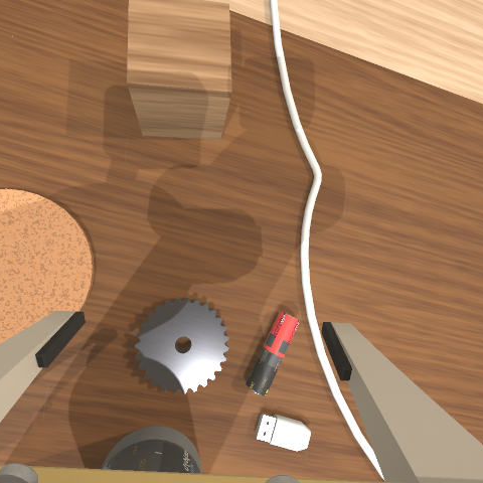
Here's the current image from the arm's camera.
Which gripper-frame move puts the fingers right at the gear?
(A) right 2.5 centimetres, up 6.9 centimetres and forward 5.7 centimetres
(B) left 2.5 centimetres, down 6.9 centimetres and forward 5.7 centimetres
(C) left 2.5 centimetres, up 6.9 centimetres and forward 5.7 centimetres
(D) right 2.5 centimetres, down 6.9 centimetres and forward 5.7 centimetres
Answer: B
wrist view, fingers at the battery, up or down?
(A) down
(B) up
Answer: A
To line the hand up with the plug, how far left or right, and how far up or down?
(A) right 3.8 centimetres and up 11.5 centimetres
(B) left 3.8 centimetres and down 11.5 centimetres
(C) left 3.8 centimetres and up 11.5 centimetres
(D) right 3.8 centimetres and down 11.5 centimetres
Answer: D
